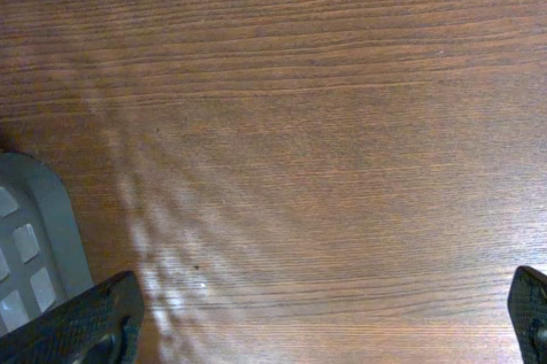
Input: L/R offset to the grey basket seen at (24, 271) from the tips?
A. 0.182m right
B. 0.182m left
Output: B
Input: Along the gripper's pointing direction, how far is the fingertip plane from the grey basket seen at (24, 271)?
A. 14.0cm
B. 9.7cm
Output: B
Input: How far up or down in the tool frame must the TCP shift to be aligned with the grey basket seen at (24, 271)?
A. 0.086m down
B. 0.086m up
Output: A
